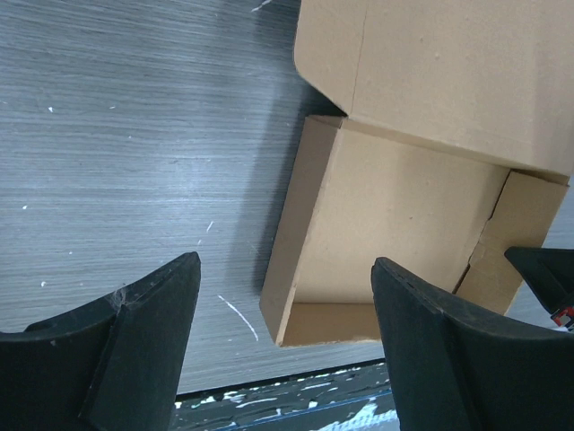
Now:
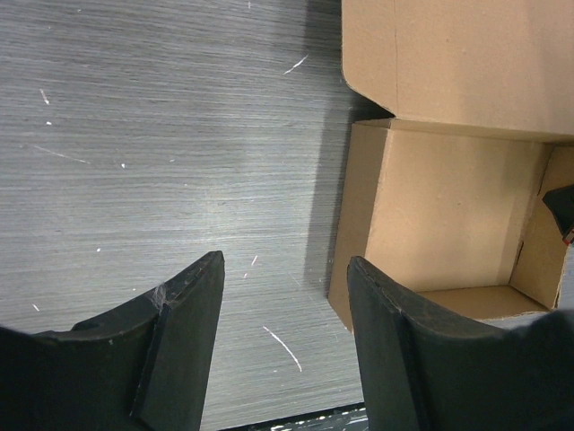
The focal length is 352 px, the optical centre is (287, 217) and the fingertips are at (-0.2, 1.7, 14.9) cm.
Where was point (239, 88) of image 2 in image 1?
[195, 24]
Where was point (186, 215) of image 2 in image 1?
[130, 172]
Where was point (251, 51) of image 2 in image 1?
out of view
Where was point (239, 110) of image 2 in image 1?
[195, 53]
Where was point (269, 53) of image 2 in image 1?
out of view
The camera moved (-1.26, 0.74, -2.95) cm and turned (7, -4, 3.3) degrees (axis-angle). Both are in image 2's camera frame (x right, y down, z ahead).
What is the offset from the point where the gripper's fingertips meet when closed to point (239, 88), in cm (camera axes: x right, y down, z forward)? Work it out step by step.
Same point in image 1: (195, 24)
Lens distortion: small
With the camera's turn undone = (195, 24) rotated by (-7, 4, -3.3) degrees = (216, 84)
Disparity in x = 216 - 239 = -23 px
Pixels from centre = 216 - 287 = -71 px
Depth = (focal length * move right - pixels from centre * move ahead) / disparity = (352 * (-1.26) - (-71) * (-2.95)) / (-23) = (-443.52 - 209.45) / (-23) = -652.97 / (-23) = 28.4 cm
Right of the camera = (x - centre x) * depth / focal length = (239 - 287) * 28.4 / 352 = -3.9 cm
Down from the camera = (y - centre y) * depth / focal length = (88 - 217) * 28.4 / 352 = -10.4 cm
Offset = (right, down, depth) - fingertips = (-3.9, -10.4, 28.4) - (-0.2, 1.7, 14.9) = (-3.7, -12.1, 13.5) cm
Is that point where the fingertips would close? no
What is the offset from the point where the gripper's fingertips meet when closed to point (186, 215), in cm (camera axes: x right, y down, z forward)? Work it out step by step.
Same point in image 1: (130, 172)
Lens distortion: small
With the camera's turn undone = (130, 172) rotated by (-7, 4, -3.3) degrees = (159, 224)
Disparity in x = 159 - 186 = -27 px
Pixels from centre = 159 - 287 = -128 px
Depth = (focal length * move right - pixels from centre * move ahead) / disparity = (352 * (-1.26) - (-128) * (-2.95)) / (-27) = (-443.52 - 377.6) / (-27) = -821.12 / (-27) = 30.4 cm
Right of the camera = (x - centre x) * depth / focal length = (186 - 287) * 30.4 / 352 = -8.7 cm
Down from the camera = (y - centre y) * depth / focal length = (215 - 217) * 30.4 / 352 = -0.2 cm
Offset = (right, down, depth) - fingertips = (-8.7, -0.2, 30.4) - (-0.2, 1.7, 14.9) = (-8.5, -1.9, 15.5) cm
Is that point where the fingertips would close? no
